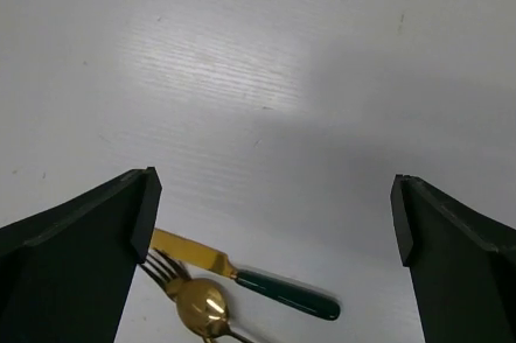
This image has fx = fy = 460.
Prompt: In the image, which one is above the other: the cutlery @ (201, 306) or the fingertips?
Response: The fingertips.

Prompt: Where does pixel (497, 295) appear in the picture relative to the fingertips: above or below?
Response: Below.

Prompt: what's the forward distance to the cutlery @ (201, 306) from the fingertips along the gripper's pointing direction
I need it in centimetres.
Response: 3.5 centimetres.

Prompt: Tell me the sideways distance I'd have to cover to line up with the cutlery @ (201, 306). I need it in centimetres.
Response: Left 6.2 centimetres.

